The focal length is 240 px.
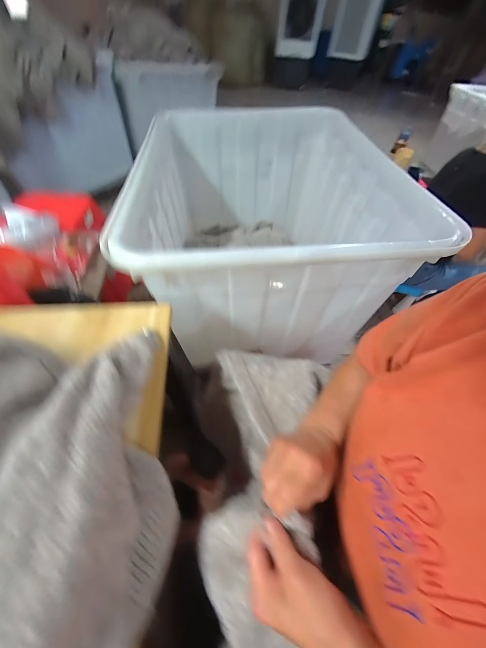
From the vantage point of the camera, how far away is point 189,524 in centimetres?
66.9

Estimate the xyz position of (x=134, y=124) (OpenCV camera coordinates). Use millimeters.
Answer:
(-845, -1547, 1831)

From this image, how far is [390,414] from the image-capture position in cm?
24.1

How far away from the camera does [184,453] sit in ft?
2.589

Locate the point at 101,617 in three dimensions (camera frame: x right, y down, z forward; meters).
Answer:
(-0.127, 0.264, 0.212)

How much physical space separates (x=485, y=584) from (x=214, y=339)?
0.673m

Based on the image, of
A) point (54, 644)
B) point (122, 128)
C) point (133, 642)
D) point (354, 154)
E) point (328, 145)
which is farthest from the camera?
point (122, 128)

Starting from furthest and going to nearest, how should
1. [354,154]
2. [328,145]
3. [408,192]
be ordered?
[328,145] > [354,154] > [408,192]

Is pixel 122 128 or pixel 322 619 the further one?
pixel 122 128

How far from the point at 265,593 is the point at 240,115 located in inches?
48.51

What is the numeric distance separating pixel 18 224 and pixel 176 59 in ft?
5.395

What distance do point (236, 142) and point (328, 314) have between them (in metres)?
0.812

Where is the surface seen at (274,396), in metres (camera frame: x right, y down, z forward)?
(0.056, 0.131, 0.424)

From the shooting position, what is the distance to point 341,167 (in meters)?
0.859

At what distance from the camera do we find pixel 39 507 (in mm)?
209

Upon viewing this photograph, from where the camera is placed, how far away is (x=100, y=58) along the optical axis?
4.247ft

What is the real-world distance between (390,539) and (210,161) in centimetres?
121.9

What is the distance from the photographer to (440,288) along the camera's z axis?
1185mm

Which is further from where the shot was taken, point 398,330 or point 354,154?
point 354,154

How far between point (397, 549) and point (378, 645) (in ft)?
0.278

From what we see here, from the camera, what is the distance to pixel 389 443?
23.1 cm

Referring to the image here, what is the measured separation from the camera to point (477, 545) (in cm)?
16.2

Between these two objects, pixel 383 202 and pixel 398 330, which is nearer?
pixel 398 330
